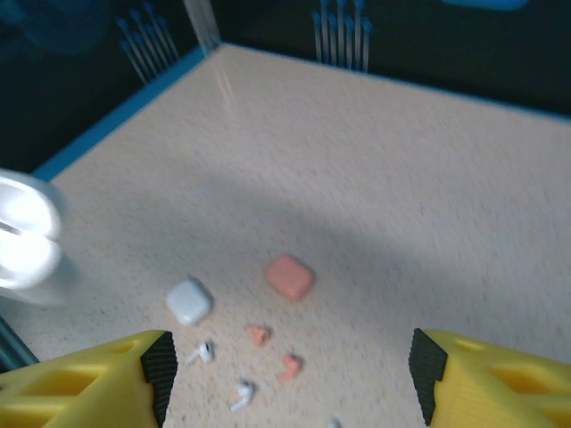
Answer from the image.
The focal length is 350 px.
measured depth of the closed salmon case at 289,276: 42.9 centimeters
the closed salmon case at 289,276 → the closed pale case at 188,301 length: 12.9 centimeters
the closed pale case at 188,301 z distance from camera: 43.1 centimeters
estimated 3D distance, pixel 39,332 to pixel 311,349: 36.2 centimeters
